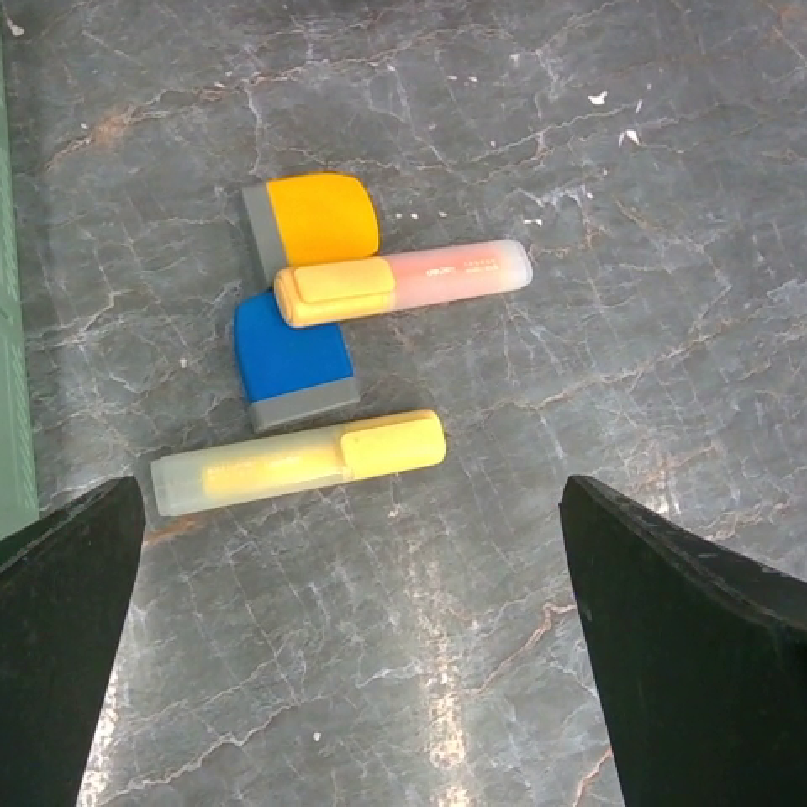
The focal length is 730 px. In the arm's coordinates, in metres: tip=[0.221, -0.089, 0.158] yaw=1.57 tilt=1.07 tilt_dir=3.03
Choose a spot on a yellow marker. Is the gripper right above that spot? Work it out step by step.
Yellow marker: at (301, 463)
Going straight down, the gripper lands at: (280, 517)
Error right in the picture ~ 0.007 m
Error up in the picture ~ 0.021 m
Picture right, in the arm's axes = (cos(yaw), sin(yaw)) = (cos(1.57), sin(1.57)) = (0.001, 1.000)
Picture up, in the arm's axes = (-sin(yaw), cos(yaw)) = (-1.000, 0.001)
Move = error right * picture right + error up * picture up = 0.007 * (0.001, 1.000) + 0.021 * (-1.000, 0.001) = (-0.021, 0.007) m
Goal = tip + move = (0.221, -0.089) + (-0.021, 0.007) = (0.200, -0.082) m
Length of the move = sqrt((-0.021)**2 + 0.007**2) = 0.022 m
Lined up (within 0.02 m)? 0.022 >= 0.02, so no
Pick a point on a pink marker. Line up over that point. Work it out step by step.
Pink marker: at (427, 278)
Going straight down, the gripper lands at: (280, 517)
Error right in the picture ~ 0.056 m
Error up in the picture ~ 0.096 m
Picture right, in the arm's axes = (cos(yaw), sin(yaw)) = (cos(1.57), sin(1.57)) = (0.001, 1.000)
Picture up, in the arm's axes = (-sin(yaw), cos(yaw)) = (-1.000, 0.001)
Move = error right * picture right + error up * picture up = 0.056 * (0.001, 1.000) + 0.096 * (-1.000, 0.001) = (-0.096, 0.056) m
Goal = tip + move = (0.221, -0.089) + (-0.096, 0.056) = (0.125, -0.033) m
Length of the move = sqrt((-0.096)**2 + 0.056**2) = 0.111 m
Lined up before moving (within 0.02 m)? 0.111 >= 0.02, so no
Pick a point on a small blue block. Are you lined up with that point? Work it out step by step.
Small blue block: at (290, 345)
Going straight down, the gripper lands at: (280, 517)
Error right in the picture ~ 0.001 m
Error up in the picture ~ 0.066 m
Picture right, in the arm's axes = (cos(yaw), sin(yaw)) = (cos(1.57), sin(1.57)) = (0.001, 1.000)
Picture up, in the arm's axes = (-sin(yaw), cos(yaw)) = (-1.000, 0.001)
Move = error right * picture right + error up * picture up = 0.001 * (0.001, 1.000) + 0.066 * (-1.000, 0.001) = (-0.066, 0.001) m
Goal = tip + move = (0.221, -0.089) + (-0.066, 0.001) = (0.155, -0.088) m
Length of the move = sqrt((-0.066)**2 + 0.001**2) = 0.066 m
Lined up (within 0.02 m)? 0.066 >= 0.02, so no
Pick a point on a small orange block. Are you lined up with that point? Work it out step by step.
Small orange block: at (323, 216)
Going straight down, the gripper lands at: (280, 517)
Error right in the picture ~ 0.013 m
Error up in the picture ~ 0.120 m
Picture right, in the arm's axes = (cos(yaw), sin(yaw)) = (cos(1.57), sin(1.57)) = (0.001, 1.000)
Picture up, in the arm's axes = (-sin(yaw), cos(yaw)) = (-1.000, 0.001)
Move = error right * picture right + error up * picture up = 0.013 * (0.001, 1.000) + 0.120 * (-1.000, 0.001) = (-0.120, 0.013) m
Goal = tip + move = (0.221, -0.089) + (-0.120, 0.013) = (0.101, -0.076) m
Length of the move = sqrt((-0.120)**2 + 0.013**2) = 0.121 m
Lined up (within 0.02 m)? 0.121 >= 0.02, so no
